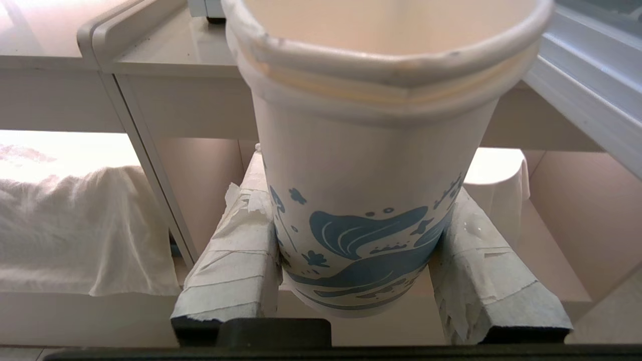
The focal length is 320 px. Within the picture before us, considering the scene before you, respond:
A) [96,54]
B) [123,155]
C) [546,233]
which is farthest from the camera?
[546,233]

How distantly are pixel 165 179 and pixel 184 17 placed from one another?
235 millimetres

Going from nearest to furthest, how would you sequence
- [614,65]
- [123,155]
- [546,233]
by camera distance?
[614,65] < [123,155] < [546,233]

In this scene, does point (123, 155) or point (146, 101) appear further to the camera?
point (123, 155)

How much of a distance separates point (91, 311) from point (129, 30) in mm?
715

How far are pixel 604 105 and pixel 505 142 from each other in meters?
0.217

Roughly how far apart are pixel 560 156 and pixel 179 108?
85.1 centimetres

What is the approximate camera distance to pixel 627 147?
18.6 cm

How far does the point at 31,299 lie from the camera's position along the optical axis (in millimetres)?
735

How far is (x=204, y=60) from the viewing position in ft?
1.169

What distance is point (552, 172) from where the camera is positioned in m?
0.823

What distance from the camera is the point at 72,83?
374 mm

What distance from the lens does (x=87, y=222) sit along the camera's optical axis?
66.6 centimetres

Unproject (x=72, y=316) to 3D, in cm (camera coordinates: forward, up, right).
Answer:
(80.1, -33.3, -61.8)

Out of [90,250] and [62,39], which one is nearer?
[62,39]

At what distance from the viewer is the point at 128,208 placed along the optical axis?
64.7cm

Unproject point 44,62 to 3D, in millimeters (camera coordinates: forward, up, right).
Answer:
(353, 130, -303)

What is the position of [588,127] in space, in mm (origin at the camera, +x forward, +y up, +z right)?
(212, 35, 174)

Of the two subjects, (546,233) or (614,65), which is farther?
(546,233)

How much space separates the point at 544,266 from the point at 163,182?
823mm

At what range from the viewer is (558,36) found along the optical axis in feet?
0.811

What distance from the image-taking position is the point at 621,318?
1.089 meters

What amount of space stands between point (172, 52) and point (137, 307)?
648 millimetres
